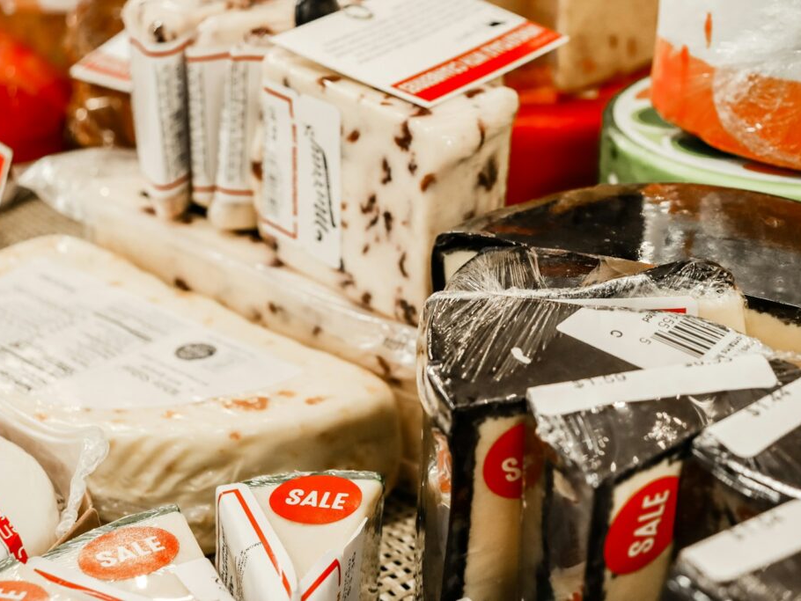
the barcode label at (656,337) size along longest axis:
0.073 metres
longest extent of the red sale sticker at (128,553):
0.037 metres
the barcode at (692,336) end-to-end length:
0.027 metres
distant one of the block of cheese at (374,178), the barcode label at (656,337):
the block of cheese
